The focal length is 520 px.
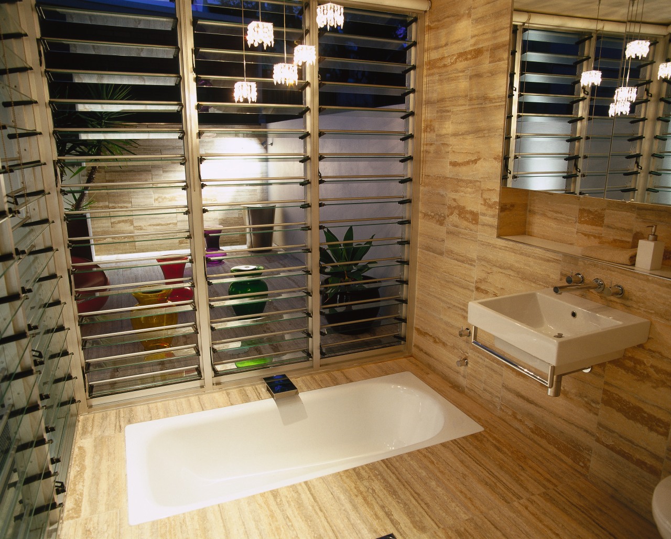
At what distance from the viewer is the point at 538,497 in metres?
2.22

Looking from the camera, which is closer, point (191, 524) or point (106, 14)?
point (191, 524)

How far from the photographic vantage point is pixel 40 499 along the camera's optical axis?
1.93 m

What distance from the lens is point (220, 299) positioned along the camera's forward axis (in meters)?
3.08

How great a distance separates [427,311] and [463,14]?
180cm

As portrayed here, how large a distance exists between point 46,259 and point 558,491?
103 inches

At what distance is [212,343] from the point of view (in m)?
3.12

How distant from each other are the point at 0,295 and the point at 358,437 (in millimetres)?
2086

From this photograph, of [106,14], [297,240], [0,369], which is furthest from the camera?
[297,240]

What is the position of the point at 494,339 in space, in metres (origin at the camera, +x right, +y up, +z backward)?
(0.89, -0.39, -2.89)

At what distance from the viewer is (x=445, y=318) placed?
3.27 meters

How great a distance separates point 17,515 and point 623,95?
2649 mm

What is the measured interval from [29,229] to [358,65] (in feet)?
6.78

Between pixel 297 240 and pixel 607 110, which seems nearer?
pixel 607 110

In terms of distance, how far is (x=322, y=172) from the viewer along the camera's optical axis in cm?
322

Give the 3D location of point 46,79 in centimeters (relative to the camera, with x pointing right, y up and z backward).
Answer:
(-141, 93, -253)

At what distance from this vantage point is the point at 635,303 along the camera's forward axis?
2068 millimetres

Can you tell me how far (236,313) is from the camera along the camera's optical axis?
10.8 ft

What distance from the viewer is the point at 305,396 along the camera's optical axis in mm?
3055

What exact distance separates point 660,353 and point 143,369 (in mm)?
2711

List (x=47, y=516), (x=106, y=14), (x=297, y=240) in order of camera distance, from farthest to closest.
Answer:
(x=297, y=240) > (x=106, y=14) > (x=47, y=516)

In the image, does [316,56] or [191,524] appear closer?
[191,524]

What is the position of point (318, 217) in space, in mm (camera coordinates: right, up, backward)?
(-103, 323, -3232)
